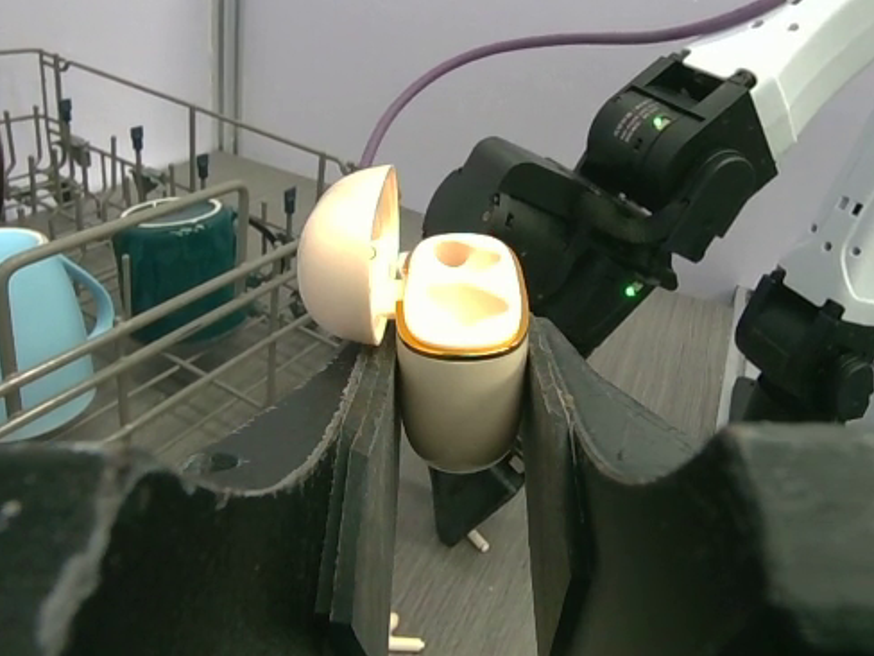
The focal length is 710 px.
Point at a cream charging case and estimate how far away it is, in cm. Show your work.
Pixel: (454, 294)
Edges: (335, 185), (518, 422)
Apparent size = sqrt((518 - 335)^2 + (422 - 185)^2) = 299 px
True size ≈ 5.0 cm
Depth = focal length * true size / apparent size = 710 * 5.0 / 299 = 11.9 cm
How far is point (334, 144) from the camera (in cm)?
94.7
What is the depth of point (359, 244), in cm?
10.9
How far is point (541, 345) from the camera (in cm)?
12.1
